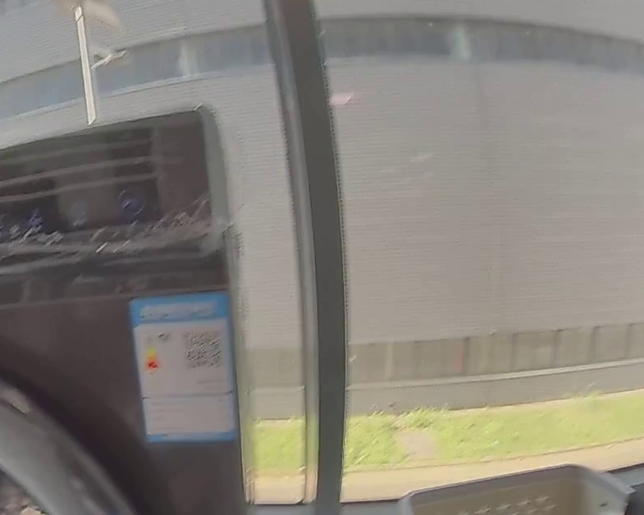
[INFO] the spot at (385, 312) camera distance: 100 cm.
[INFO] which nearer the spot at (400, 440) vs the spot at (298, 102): The spot at (298, 102).
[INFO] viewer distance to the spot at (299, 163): 84 cm.
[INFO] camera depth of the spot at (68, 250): 25 cm.
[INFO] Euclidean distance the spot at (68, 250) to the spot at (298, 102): 62 cm.
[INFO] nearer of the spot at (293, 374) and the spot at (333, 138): The spot at (333, 138).
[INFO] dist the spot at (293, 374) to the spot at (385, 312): 25 cm.
